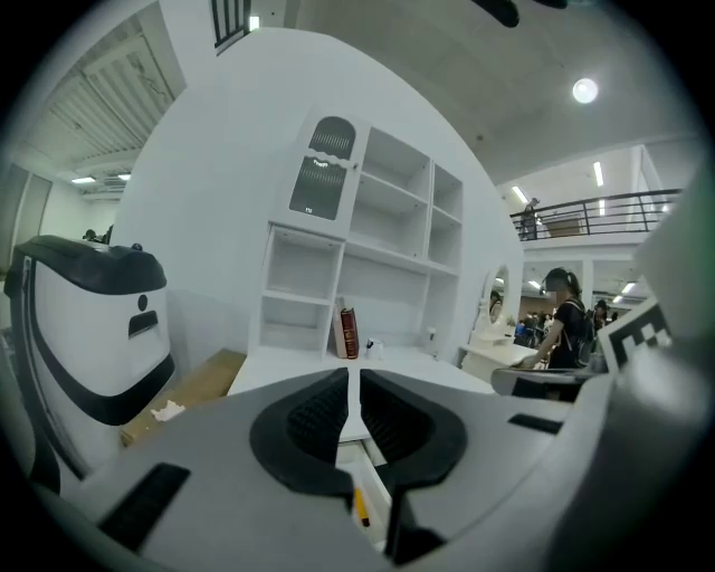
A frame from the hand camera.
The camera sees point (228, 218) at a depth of 71.9 centimeters.
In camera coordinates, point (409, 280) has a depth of 110.8 centimeters.
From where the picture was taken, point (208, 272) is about 70.1 centimeters away.
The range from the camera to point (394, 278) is 106.8 centimeters.
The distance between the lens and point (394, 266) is 105.9 centimeters.
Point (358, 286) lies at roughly 98.3 centimeters from the camera.
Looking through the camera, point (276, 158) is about 77.0 centimeters away.
